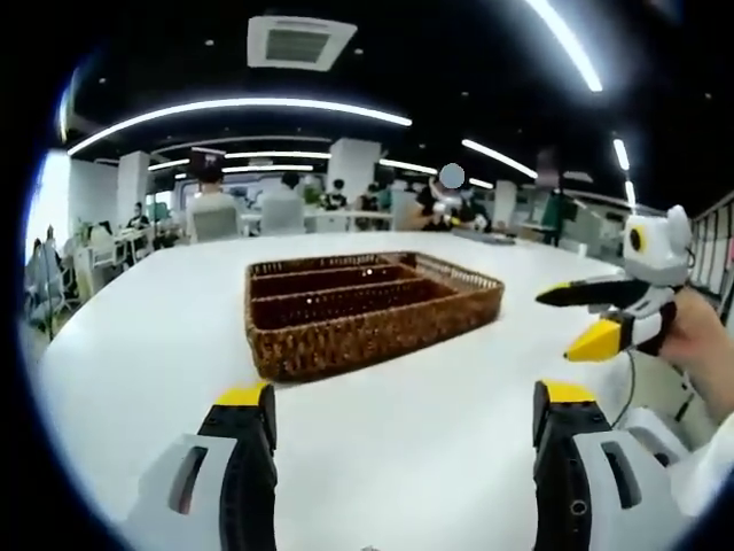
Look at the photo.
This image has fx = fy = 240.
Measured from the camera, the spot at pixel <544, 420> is 6.7 centimetres away.
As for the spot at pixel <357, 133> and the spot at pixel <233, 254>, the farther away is the spot at pixel <357, 133>.
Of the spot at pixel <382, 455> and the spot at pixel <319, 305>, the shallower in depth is the spot at pixel <382, 455>.
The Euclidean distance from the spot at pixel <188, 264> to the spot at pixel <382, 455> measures 68.0 centimetres.
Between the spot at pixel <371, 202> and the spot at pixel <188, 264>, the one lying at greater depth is the spot at pixel <371, 202>.
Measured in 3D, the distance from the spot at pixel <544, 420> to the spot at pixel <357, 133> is 462.2 centimetres.
